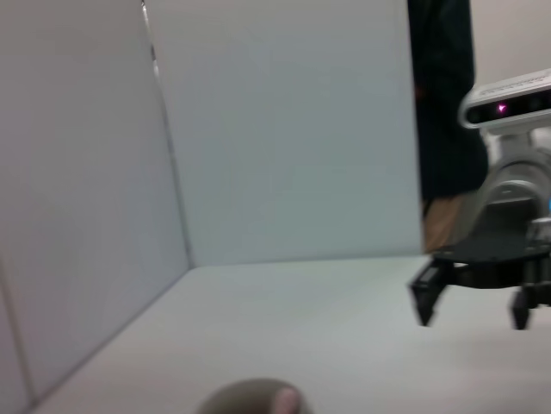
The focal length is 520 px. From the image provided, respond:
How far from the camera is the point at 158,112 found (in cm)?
82.9

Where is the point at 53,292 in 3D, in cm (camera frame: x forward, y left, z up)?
(59.4, 24.2, -9.4)

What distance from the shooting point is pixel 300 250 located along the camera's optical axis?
87.8cm

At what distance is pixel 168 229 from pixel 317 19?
38.9cm

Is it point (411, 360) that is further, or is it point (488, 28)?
point (488, 28)

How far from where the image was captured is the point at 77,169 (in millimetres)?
641

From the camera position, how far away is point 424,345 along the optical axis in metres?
0.564

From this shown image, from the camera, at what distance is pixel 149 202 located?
785mm

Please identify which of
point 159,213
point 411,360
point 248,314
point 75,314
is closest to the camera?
point 411,360

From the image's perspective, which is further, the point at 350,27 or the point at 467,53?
the point at 467,53

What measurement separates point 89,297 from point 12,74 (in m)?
0.272

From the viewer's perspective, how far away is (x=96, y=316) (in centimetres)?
66.2

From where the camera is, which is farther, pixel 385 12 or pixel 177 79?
pixel 177 79

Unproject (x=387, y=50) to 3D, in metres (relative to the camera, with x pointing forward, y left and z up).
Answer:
(0.749, -0.167, 0.225)

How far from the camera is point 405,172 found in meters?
0.797

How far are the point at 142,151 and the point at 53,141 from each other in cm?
18.2

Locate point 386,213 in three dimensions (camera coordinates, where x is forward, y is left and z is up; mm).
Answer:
(823, -184, -7)

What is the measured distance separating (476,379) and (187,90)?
586 mm

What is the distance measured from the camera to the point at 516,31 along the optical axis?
68.51 inches

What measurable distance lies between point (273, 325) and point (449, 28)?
31.76 inches

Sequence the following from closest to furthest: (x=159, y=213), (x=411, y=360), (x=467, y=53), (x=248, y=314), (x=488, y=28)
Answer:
(x=411, y=360) < (x=248, y=314) < (x=159, y=213) < (x=467, y=53) < (x=488, y=28)

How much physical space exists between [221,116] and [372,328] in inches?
16.24

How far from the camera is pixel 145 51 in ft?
2.639
